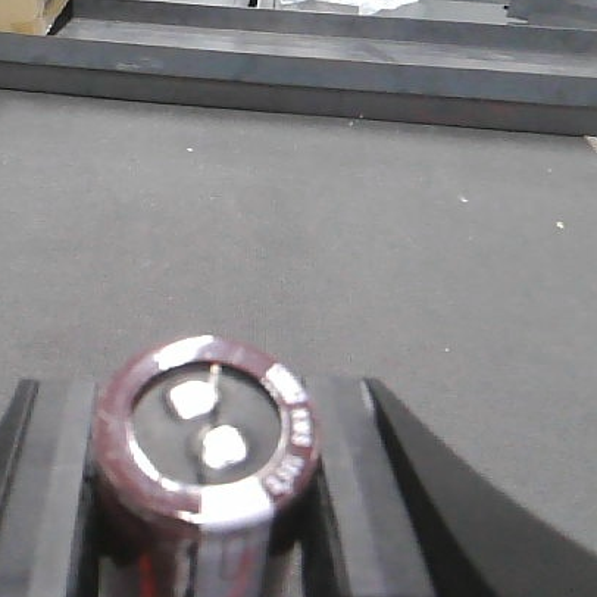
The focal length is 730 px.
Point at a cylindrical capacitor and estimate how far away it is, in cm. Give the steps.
Position in the image: (206, 434)
Edge pixels: (99, 473), (313, 473)
Size in the image = 313 − 99 = 214 px
True size ≈ 2.6 cm
Depth = focal length × true size ÷ size in the image = 730 × 2.6 ÷ 214 = 8.9 cm
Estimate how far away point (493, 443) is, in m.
0.52
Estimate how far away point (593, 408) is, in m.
0.55
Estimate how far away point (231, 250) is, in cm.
69.9
